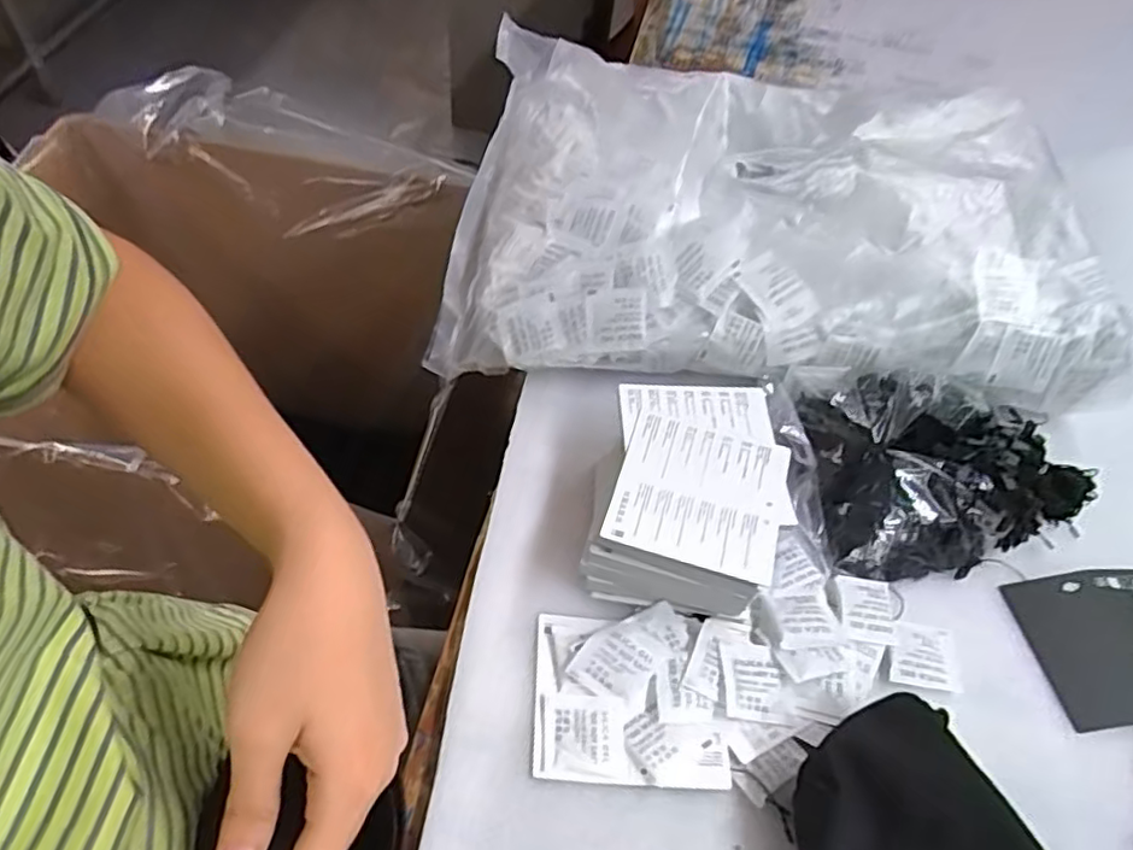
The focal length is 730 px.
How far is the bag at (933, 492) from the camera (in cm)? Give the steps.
Edge pixels: (790, 481), (1095, 473)
Physical size ≈ 19.0 cm
Size in pixels = sqrt((1095 - 790)^2 + (481 - 473)^2) = 305 px
Depth = focal length * physical size / size in pixels = 730 * 19.0 / 305 = 45.5 cm
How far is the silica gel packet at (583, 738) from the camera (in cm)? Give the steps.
Edge pixels: (542, 738), (623, 738)
Physical size ≈ 4.2 cm
Size in pixels = 623 - 542 = 81 px
Depth = focal length * physical size / size in pixels = 730 * 4.2 / 81 = 37.9 cm
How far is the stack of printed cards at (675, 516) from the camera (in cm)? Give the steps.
Edge pixels: (687, 385), (689, 613)
Physical size ≈ 13.5 cm
Size in pixels = sqrt((689 - 687)^2 + (613 - 385)^2) = 228 px
Depth = focal length * physical size / size in pixels = 730 * 13.5 / 228 = 43.2 cm
